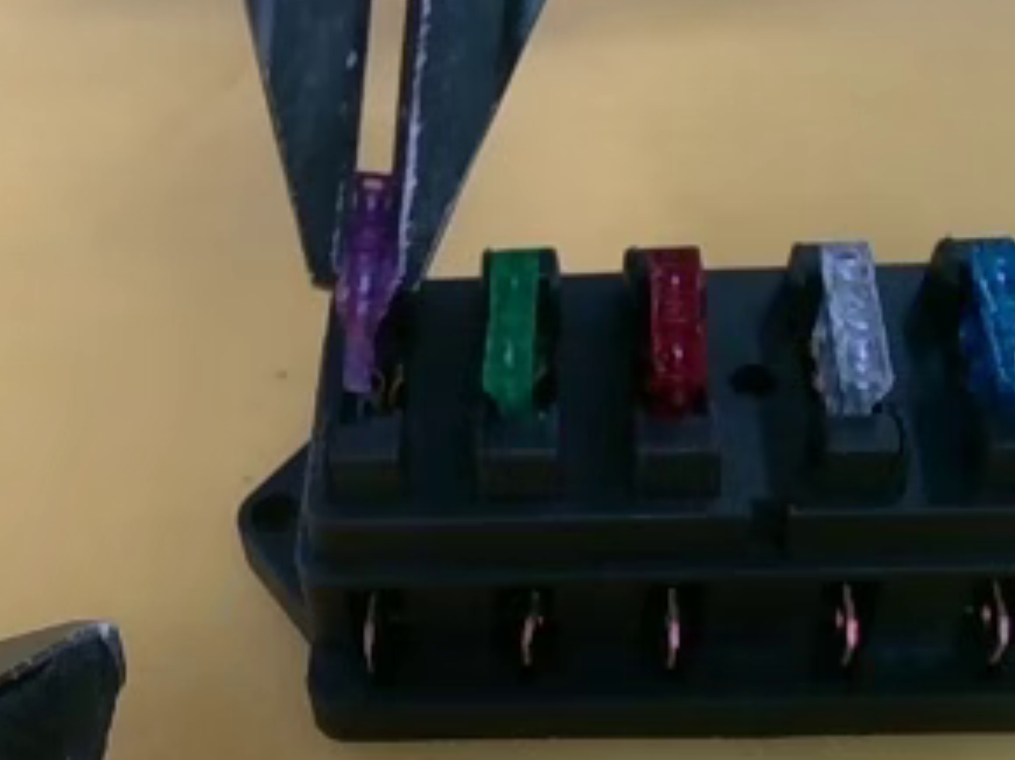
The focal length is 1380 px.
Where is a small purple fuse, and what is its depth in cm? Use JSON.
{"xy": [365, 295], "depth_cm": 13.7}
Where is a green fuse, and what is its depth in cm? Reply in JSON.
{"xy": [519, 278], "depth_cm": 14.1}
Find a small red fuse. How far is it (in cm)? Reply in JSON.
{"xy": [677, 369], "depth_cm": 13.5}
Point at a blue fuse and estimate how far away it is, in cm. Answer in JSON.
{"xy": [1002, 341], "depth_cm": 13.4}
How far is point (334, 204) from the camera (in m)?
0.136
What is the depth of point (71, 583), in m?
0.171
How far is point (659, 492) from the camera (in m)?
0.133
